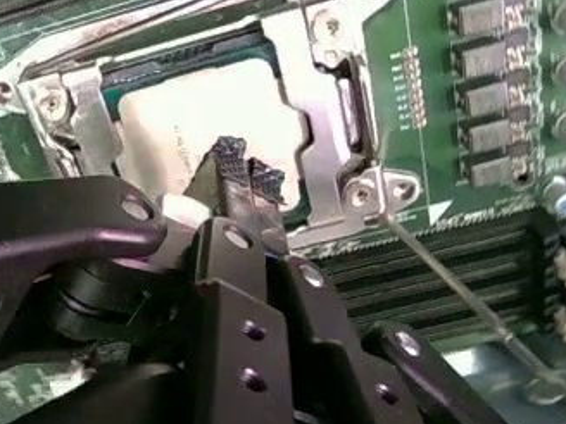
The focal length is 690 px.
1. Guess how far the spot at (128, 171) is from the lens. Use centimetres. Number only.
17.3
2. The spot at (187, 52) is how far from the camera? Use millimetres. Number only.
166
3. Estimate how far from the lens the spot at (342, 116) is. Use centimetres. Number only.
17.3
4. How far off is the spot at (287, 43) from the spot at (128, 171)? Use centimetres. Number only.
5.1
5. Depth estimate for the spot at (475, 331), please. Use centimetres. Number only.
22.1
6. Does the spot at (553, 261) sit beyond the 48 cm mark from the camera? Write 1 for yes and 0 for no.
0
